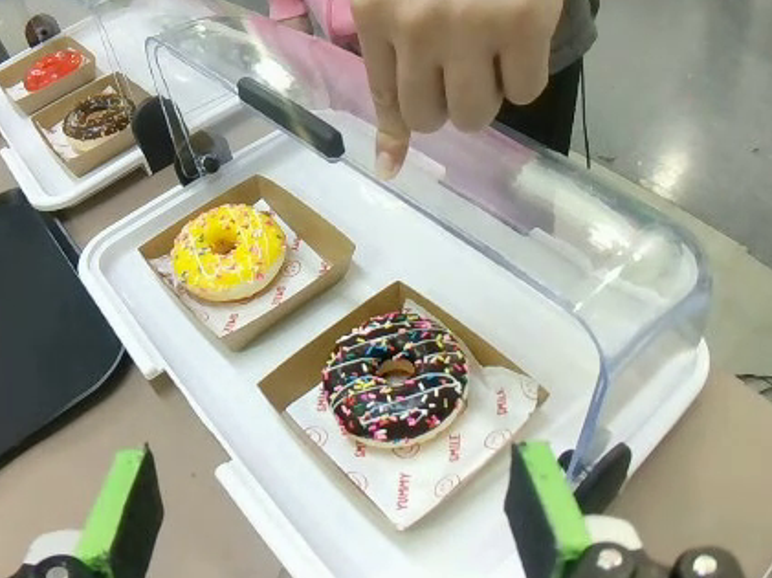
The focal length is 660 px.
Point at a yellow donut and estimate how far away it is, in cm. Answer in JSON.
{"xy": [230, 250], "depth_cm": 54.0}
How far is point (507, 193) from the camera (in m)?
0.301
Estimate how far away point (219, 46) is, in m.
0.463
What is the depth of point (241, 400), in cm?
45.7
